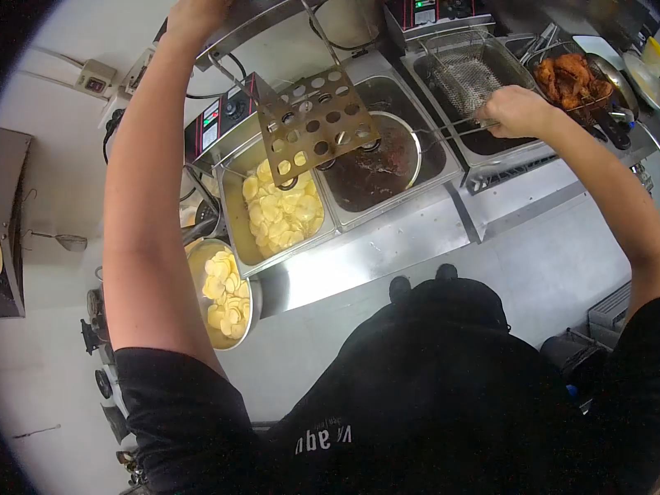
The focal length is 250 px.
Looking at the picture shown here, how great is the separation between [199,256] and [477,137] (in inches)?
36.44

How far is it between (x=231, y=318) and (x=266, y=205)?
14.69 inches

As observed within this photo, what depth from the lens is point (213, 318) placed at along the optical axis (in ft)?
2.50

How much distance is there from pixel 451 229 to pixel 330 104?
39.7 centimetres

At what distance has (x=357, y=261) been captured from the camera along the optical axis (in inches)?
25.42

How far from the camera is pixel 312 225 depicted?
0.62 m

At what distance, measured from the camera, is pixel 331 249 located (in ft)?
2.17

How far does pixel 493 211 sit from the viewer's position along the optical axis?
1.806ft

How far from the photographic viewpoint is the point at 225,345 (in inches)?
30.10

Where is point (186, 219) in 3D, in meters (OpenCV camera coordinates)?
(-0.543, -0.107, 0.840)

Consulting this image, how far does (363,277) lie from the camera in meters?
0.65

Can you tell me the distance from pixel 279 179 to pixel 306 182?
0.852 ft

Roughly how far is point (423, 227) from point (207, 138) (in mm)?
588

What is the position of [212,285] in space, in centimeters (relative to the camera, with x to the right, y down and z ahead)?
(-40.2, 12.3, 78.9)

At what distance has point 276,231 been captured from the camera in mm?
656

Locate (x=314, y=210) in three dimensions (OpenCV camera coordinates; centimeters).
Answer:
(-3.8, -9.1, 61.7)

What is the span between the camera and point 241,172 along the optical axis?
27.91 inches

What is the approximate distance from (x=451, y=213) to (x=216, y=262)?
0.72 m
